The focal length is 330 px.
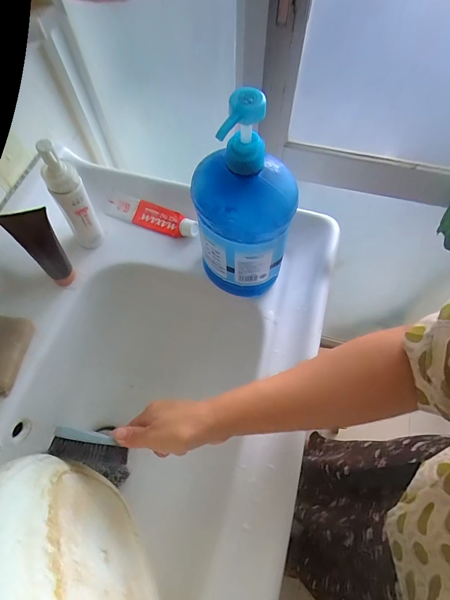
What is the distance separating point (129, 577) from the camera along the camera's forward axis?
0.31 meters

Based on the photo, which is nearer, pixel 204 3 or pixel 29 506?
pixel 29 506

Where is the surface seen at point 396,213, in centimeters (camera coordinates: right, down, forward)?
(32.7, -16.4, 62.4)

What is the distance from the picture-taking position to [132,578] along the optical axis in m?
0.31

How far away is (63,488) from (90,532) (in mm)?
47

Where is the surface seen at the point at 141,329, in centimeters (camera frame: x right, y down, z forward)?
(-13.4, 4.8, 52.3)

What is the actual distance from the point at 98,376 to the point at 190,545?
0.27m

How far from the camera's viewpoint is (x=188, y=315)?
0.53 m

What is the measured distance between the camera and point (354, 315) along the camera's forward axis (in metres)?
1.01

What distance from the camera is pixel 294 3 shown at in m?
0.36

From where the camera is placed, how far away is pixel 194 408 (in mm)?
329

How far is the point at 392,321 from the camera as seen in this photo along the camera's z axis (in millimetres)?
1001

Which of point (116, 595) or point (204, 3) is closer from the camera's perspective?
point (116, 595)

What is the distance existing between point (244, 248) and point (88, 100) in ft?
1.36

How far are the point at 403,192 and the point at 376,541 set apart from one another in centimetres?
52.8

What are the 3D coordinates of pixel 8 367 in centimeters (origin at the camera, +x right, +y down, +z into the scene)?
(-27.8, 8.6, 42.0)

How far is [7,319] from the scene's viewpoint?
0.44 m

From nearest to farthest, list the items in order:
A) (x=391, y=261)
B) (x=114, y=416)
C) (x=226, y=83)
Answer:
(x=226, y=83)
(x=114, y=416)
(x=391, y=261)

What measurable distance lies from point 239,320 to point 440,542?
1.156 ft

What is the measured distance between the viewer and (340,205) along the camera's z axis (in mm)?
638

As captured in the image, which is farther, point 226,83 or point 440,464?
point 226,83

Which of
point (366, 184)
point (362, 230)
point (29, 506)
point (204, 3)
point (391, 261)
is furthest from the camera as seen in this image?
point (391, 261)

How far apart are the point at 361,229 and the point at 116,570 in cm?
68.1
